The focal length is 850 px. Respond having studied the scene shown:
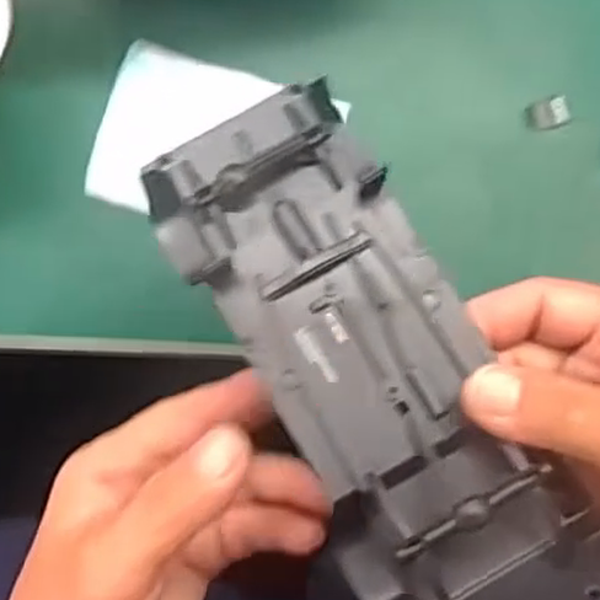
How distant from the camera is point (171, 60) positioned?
15.46 inches

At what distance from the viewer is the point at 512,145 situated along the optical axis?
396 millimetres

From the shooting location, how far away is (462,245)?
38.8cm

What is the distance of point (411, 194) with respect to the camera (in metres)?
0.393

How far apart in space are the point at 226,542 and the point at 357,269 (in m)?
0.111

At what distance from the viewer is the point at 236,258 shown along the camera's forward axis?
0.913 feet

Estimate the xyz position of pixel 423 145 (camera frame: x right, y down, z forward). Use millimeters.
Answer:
(57, -71, 399)

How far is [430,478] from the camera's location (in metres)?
0.264

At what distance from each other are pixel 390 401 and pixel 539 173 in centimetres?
17.5

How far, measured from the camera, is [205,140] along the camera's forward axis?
29.1cm

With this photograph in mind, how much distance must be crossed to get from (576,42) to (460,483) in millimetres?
243

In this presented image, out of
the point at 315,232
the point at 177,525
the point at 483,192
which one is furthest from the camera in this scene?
the point at 483,192

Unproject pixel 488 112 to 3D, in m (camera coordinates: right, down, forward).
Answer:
(0.088, -0.087, 0.401)

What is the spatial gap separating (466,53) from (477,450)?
221mm

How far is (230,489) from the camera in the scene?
0.252m

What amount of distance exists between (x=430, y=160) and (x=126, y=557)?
0.234m

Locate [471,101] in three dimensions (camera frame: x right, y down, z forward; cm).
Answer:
(8.0, -9.2, 40.4)

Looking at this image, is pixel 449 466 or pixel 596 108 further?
pixel 596 108

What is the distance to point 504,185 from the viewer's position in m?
0.392

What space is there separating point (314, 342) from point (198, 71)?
7.10 inches

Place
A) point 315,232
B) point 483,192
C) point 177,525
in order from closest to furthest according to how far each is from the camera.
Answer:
point 177,525
point 315,232
point 483,192

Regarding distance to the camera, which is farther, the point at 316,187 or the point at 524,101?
the point at 524,101

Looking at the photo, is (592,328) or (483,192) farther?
(483,192)
